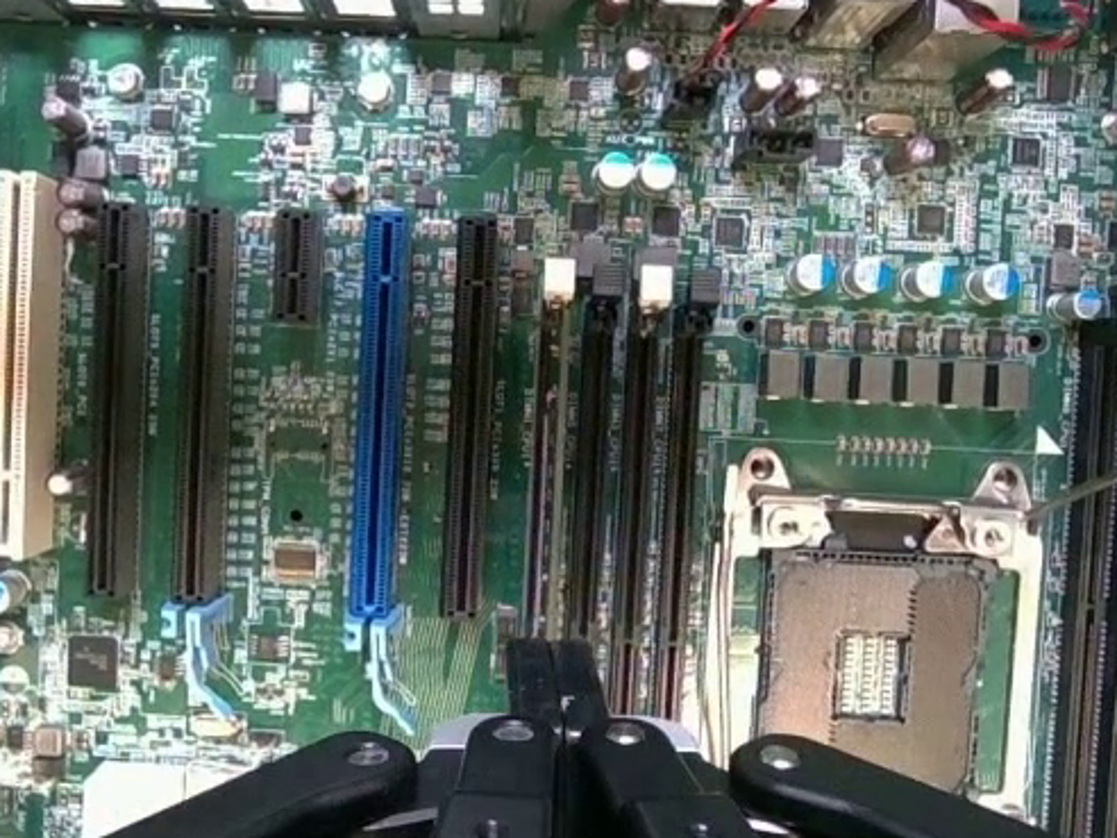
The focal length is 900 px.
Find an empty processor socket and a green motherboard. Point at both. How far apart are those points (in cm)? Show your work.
Empty processor socket: pixel (879, 639), depth ≈ 20.6 cm
Green motherboard: pixel (318, 443), depth ≈ 21.0 cm
Gap in the image plane ≈ 13.8 cm
Depth gap = 21.0 - 20.6 = 0.4 cm
Straight-line distance = sqrt(gap in the image plane^2 + depth gap^2) = sqrt(13.8^2 + 0.4^2) = 13.8 cm
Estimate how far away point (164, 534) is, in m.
0.210
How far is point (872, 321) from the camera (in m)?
0.205
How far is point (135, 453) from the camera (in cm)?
20.7
